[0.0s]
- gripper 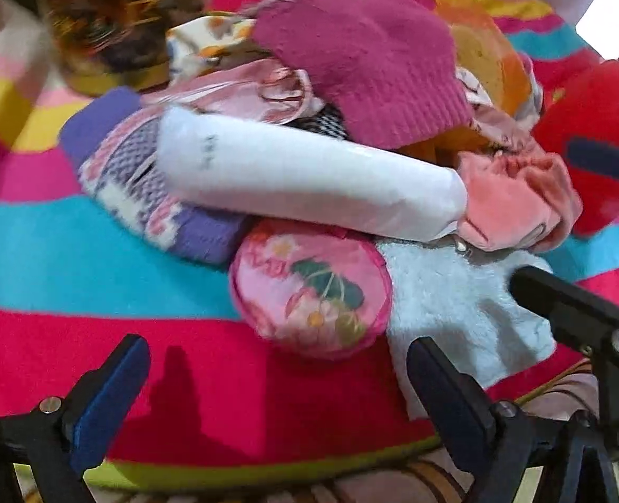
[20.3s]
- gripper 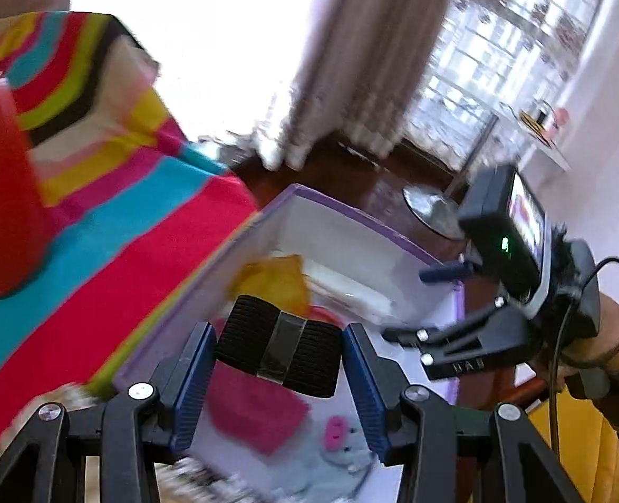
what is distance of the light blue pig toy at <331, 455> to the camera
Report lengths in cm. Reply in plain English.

28.2 cm or so.

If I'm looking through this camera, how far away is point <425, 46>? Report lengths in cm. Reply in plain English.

Estimated at 130.3 cm.

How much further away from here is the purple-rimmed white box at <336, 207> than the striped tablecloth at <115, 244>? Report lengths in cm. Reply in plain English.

About 12.8 cm further away.

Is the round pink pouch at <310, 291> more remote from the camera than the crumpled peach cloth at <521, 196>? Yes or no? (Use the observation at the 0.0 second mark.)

No

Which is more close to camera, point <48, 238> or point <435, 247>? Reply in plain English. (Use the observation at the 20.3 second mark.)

Should be point <48, 238>.

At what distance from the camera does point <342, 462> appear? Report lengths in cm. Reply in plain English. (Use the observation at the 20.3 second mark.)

Point <342, 462> sits about 27.9 cm away.

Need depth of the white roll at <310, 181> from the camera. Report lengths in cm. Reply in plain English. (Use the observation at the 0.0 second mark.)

11.7 cm or so.

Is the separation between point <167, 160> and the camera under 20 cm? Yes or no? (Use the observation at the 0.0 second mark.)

Yes

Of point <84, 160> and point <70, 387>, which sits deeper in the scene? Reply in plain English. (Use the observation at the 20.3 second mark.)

Point <84, 160> is the more distant one.

